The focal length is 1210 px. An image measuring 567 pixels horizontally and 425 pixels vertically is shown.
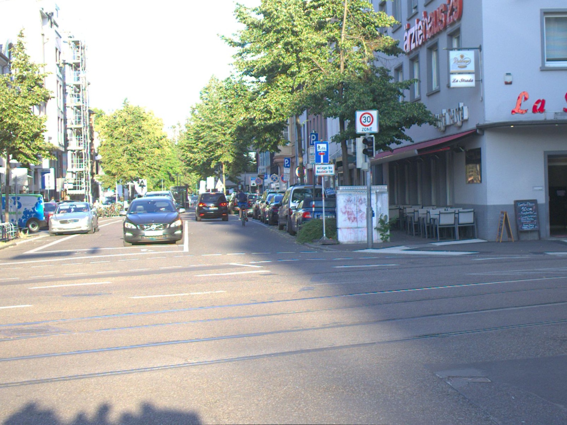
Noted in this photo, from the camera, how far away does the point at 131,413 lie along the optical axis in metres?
8.10

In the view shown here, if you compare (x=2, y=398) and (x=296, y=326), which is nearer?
(x=2, y=398)

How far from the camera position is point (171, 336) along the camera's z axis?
12402 millimetres

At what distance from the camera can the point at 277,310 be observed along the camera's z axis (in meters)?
15.0

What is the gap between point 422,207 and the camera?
4019 centimetres

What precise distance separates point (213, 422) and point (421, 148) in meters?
31.5

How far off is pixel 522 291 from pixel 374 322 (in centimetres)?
406

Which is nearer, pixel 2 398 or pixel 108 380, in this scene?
pixel 2 398

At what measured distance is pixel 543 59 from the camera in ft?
111

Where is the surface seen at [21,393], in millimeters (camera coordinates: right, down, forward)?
(-1948, 1336, 9021)

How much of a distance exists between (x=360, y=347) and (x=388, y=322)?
2.25 m

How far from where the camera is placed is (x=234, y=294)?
56.4 ft

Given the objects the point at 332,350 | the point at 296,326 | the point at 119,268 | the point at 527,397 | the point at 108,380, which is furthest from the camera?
the point at 119,268

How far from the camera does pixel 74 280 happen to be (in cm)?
2171

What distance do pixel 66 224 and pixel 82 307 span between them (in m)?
36.1

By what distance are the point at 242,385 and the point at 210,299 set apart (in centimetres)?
754

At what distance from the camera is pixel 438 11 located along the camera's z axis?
1623 inches

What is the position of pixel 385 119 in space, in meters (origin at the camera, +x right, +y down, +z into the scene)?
(2.70, -2.44, 32.11)

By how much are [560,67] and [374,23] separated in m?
6.77

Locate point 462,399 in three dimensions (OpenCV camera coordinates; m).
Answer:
(1.23, 1.28, 8.38)

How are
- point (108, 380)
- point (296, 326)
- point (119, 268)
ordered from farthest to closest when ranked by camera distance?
point (119, 268) → point (296, 326) → point (108, 380)

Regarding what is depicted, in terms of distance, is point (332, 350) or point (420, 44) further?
point (420, 44)

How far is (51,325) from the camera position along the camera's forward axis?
1390 cm
